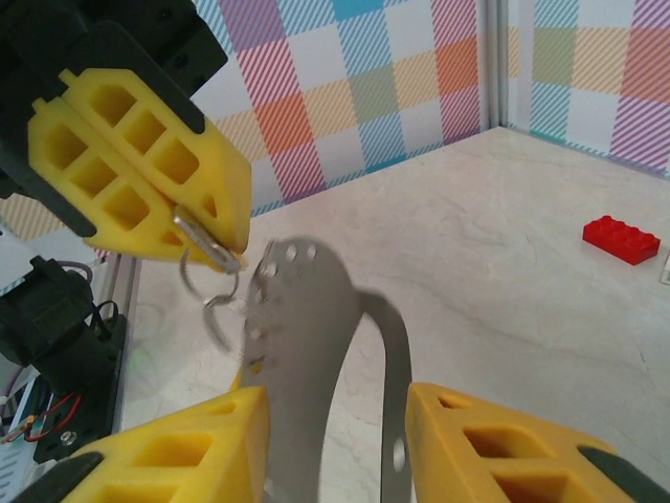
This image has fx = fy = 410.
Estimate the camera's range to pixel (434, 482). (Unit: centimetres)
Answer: 7.1
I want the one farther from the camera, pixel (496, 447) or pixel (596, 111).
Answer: pixel (596, 111)
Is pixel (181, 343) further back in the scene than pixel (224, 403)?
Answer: yes
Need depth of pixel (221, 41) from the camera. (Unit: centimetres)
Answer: 63.1
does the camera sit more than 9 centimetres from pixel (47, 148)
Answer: yes
